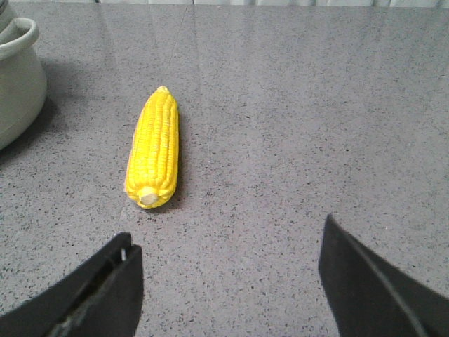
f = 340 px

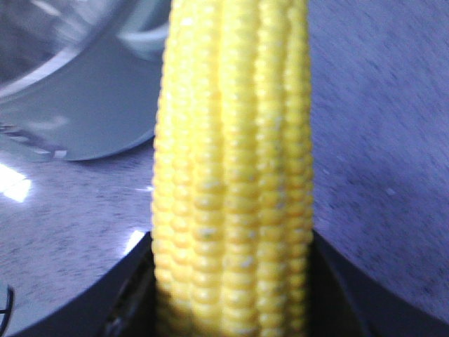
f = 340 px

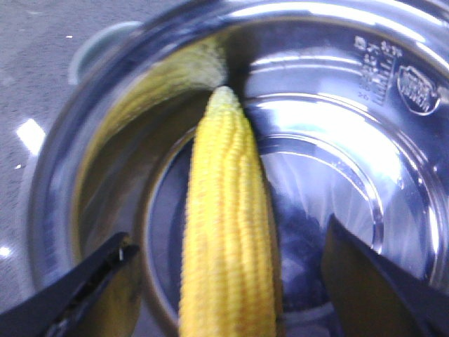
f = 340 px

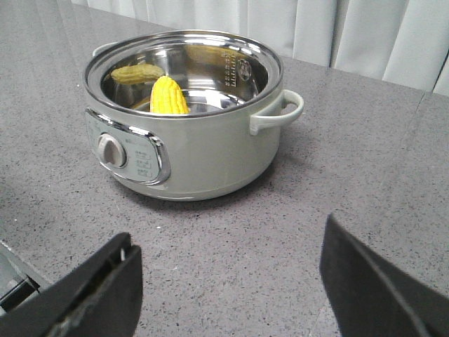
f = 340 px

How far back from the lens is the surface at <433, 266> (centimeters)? 35.9
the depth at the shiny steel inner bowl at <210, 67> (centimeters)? 52.0
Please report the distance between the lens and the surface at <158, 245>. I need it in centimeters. 38.0
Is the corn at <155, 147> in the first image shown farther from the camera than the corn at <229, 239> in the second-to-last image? yes
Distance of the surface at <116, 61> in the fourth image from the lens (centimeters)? 45.9
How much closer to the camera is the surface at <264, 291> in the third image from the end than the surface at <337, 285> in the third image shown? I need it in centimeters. 2.2
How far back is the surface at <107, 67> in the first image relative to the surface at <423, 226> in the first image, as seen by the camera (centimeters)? 20.9
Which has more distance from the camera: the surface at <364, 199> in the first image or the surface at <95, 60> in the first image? surface at <95, 60> in the first image
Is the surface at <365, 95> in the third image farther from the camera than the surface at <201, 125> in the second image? yes
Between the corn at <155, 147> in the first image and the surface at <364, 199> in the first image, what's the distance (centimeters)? 21.4
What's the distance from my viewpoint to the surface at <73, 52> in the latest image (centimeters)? 79.7
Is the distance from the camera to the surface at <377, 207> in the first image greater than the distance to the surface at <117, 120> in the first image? no
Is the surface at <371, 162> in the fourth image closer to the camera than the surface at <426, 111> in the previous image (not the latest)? no
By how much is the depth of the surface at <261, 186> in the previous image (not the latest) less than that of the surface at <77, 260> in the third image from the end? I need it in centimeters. 9.9
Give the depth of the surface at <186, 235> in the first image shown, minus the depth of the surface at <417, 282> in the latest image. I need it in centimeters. 24.0
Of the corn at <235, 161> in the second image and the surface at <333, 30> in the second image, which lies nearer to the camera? corn at <235, 161> in the second image
